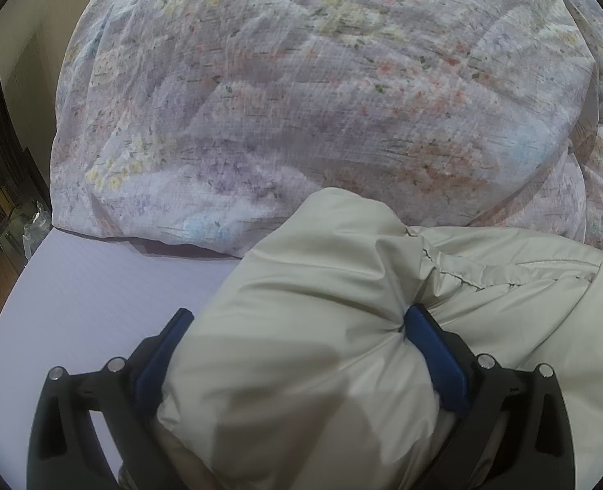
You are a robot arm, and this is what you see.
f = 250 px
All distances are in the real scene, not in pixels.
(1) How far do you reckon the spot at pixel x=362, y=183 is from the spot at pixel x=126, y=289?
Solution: 7 inches
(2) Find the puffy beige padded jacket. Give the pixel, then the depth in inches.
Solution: x=326, y=260, 4 inches
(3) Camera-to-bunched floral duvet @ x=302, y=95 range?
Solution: 4 inches
